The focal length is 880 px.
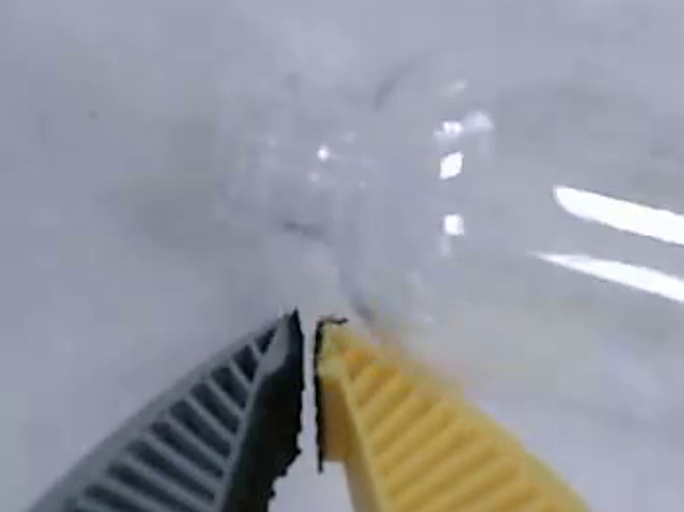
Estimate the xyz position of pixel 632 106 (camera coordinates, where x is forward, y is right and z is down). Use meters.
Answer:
(0.143, 0.048, -0.025)

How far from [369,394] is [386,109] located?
5.3 cm

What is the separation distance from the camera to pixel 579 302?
0.492 ft

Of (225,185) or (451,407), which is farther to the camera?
(225,185)

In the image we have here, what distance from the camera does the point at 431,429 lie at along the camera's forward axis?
11.0 centimetres

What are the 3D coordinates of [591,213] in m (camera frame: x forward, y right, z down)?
(0.146, 0.042, -0.007)

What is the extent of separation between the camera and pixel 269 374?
0.379 ft

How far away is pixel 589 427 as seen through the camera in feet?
0.521

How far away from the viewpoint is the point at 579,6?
0.140 metres

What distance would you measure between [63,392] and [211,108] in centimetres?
6.4

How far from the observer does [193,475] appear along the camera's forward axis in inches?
3.89

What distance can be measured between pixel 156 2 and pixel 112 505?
0.280 feet

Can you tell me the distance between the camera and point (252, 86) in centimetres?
15.0

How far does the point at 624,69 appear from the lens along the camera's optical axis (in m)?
0.142

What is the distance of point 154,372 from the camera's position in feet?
0.556

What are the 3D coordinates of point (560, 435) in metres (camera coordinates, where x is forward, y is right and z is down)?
(0.160, 0.040, 0.032)

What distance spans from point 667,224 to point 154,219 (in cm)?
8.9

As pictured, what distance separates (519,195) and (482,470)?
58mm
